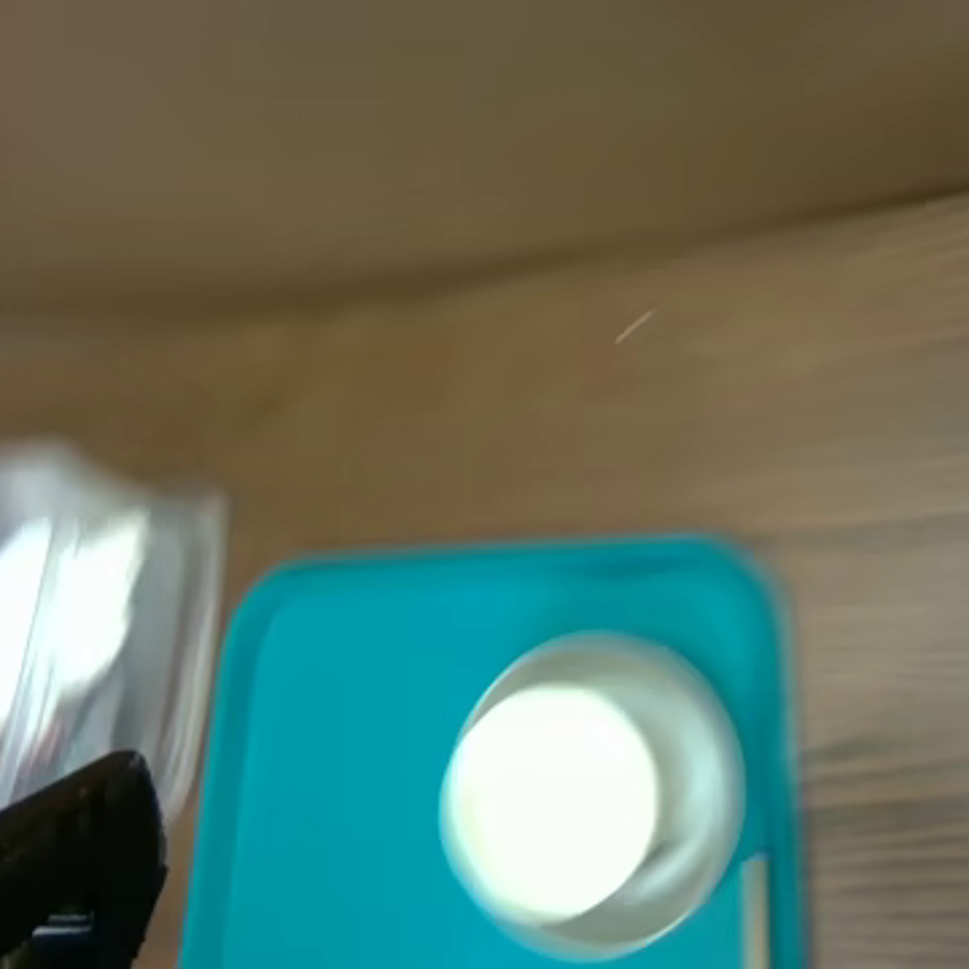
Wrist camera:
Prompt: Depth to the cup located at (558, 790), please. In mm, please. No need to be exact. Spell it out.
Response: three hundred fourteen millimetres

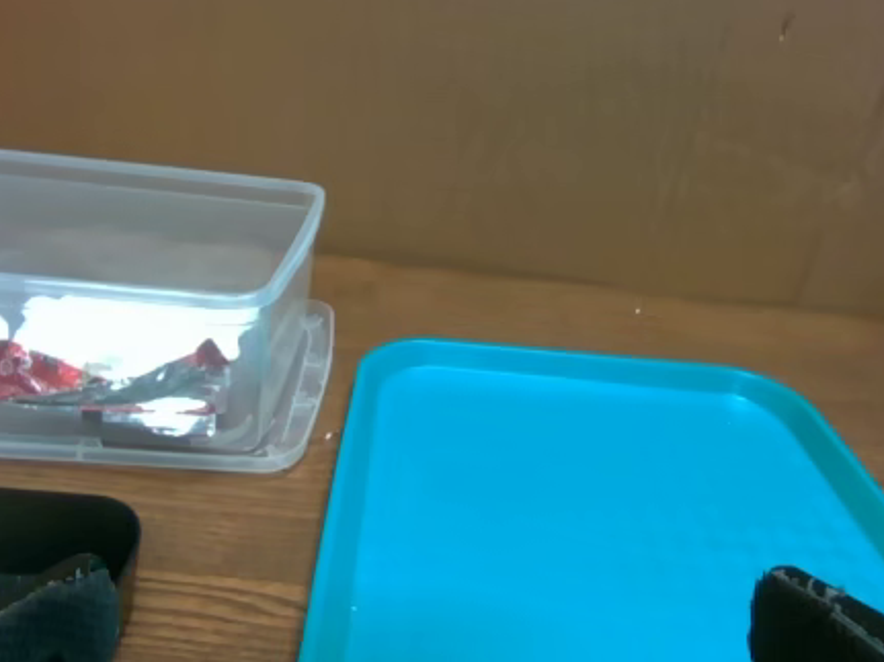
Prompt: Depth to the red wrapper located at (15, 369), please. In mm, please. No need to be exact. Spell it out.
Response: three hundred twenty-three millimetres

